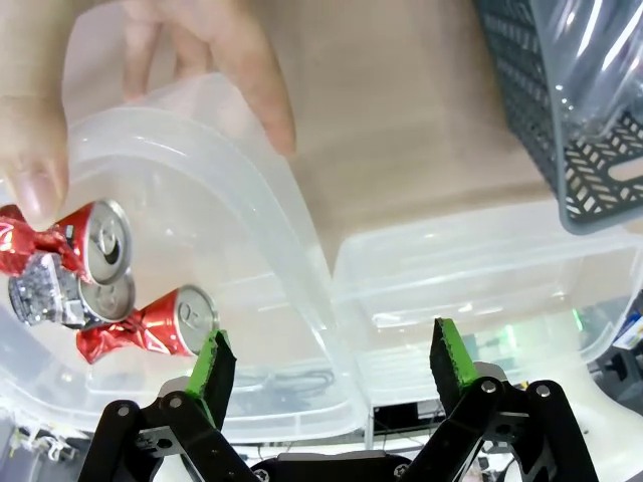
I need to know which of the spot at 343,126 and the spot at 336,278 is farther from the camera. The spot at 336,278 is more distant.
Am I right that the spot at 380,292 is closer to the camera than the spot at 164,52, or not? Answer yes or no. no
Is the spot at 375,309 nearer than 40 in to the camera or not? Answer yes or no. yes
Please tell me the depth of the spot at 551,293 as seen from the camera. Depth: 16.1 in.
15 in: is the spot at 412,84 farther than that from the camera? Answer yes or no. no
